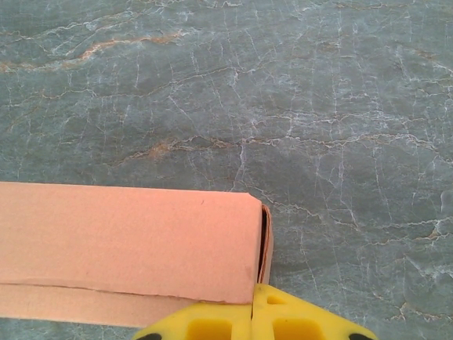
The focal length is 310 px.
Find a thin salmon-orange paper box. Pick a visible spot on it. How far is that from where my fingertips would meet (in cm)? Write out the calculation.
Where the fingertips would meet: pixel (255, 299), depth ~ 9.3 cm
Thin salmon-orange paper box: pixel (92, 254), depth ~ 9.3 cm
Forward = object depth - fingertip depth = 9.3 - 9.3 = 0.0 cm
Right of the fingertips ~ -4.9 cm
Down from the fingertips ~ -1.4 cm
Distance = sqrt(forward**2 + right**2 + down**2) = sqrt(0.0**2 + (-4.9)**2 + (-1.4)**2) = 5.1 cm
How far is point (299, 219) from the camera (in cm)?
20.4
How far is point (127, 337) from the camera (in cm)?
19.0
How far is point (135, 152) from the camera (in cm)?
22.6
